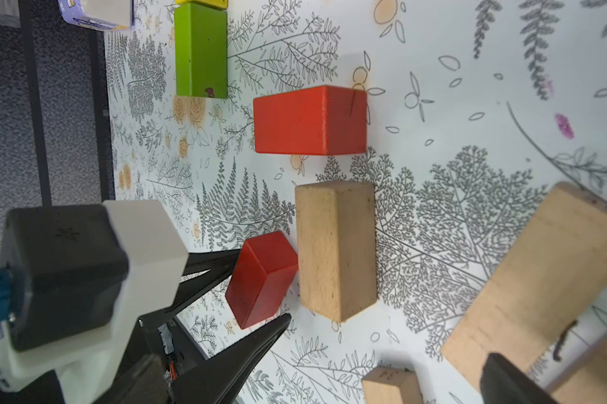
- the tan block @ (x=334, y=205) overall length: 6.1cm
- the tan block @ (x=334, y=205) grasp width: 3.9cm
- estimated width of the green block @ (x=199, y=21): 3.7cm
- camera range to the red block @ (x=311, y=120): 15.1cm
